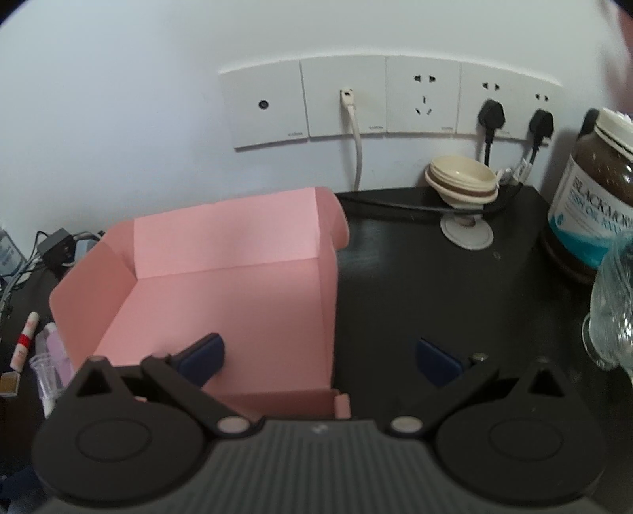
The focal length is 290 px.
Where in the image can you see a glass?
(613,308)

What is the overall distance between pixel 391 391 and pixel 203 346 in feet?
0.423

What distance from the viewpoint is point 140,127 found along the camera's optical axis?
0.267 meters

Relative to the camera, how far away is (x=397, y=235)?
0.277m

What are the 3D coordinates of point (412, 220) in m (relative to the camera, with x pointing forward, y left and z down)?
(0.290, -0.098, -0.050)

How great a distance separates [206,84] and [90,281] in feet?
0.729

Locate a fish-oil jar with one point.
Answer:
(590,206)

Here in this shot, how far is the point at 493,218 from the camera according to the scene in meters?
0.282

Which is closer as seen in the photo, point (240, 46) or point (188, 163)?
point (240, 46)

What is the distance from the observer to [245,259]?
0.210 meters

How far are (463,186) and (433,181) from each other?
0.115 feet

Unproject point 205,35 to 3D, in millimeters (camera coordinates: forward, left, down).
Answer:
(205, 111, -231)

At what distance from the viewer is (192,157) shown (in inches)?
11.94

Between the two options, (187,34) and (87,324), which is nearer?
(87,324)

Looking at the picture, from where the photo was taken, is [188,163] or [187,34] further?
[188,163]

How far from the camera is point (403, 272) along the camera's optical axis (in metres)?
0.245

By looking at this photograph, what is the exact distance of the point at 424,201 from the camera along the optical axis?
1.010 ft

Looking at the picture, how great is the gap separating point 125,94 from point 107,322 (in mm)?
258

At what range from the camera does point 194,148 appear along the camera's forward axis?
0.296 m
